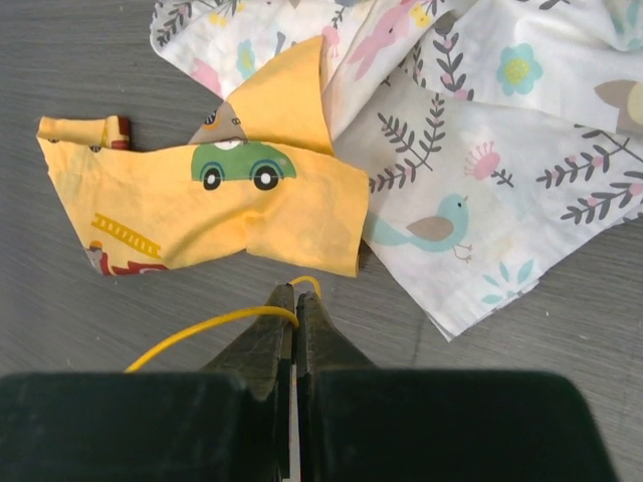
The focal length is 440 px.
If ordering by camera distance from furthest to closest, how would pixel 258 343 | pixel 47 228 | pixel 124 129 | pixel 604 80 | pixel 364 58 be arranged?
pixel 47 228
pixel 124 129
pixel 364 58
pixel 604 80
pixel 258 343

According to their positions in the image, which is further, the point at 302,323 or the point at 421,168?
the point at 421,168

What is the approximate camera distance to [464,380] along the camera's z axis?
0.114 ft

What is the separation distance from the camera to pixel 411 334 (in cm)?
29.2

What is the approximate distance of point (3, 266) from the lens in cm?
53.4

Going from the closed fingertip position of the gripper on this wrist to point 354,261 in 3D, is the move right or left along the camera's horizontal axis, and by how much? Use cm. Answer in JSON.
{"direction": "right", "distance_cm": 2.9}

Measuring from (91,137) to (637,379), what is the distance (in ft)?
1.510

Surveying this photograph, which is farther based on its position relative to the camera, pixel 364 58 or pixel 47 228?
pixel 47 228

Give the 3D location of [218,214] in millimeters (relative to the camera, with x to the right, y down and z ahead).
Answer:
(-76, -20, 320)

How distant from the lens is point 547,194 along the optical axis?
239 mm

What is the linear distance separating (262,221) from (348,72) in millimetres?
117

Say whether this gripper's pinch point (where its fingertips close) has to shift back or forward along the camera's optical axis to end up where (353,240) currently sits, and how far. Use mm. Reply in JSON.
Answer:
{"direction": "forward", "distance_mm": 121}

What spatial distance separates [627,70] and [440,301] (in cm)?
15.3

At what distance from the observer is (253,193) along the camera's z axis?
1.002 feet

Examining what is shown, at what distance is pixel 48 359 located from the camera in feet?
1.655

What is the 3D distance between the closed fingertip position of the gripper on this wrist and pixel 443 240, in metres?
0.149

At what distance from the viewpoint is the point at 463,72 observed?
0.233 meters

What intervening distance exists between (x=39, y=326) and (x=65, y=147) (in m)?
0.243

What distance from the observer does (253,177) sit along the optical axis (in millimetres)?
303

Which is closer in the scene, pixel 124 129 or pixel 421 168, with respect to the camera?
pixel 421 168

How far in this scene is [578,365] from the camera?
248mm

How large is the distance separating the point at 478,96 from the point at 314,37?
109 millimetres

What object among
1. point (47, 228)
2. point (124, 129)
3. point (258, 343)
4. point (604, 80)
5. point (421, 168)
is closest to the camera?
point (258, 343)

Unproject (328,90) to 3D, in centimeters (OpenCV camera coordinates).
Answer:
(0.4, -9.3, 26.9)

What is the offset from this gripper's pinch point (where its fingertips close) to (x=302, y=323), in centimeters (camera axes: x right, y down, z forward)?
(0.4, 0.1, -4.1)

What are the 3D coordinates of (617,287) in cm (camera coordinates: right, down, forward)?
(15.8, 2.5, 23.6)

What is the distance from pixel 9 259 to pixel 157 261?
31.0 centimetres
